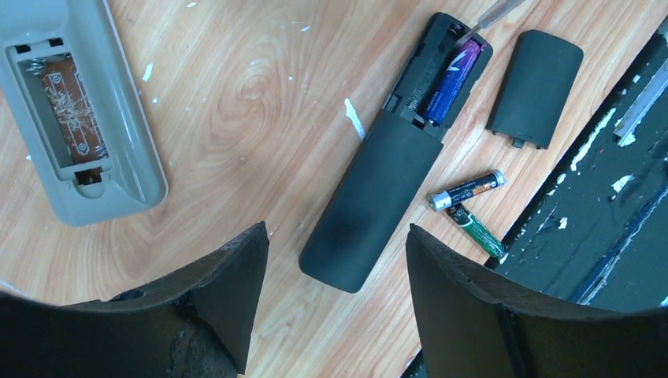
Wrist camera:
To touch the grey remote and then the black remote control, should the gripper travel to the right or left?
right
Suppose the black remote control gets towed away from the grey remote. Which side of the black remote control is at the back, left or right?
left
Looking from the bottom of the picture upward, is the black remote control seen later than the grey remote?
no
Poking the black cover at (536, 88) so it moves away from the image's vertical centre line: right or left side?
left
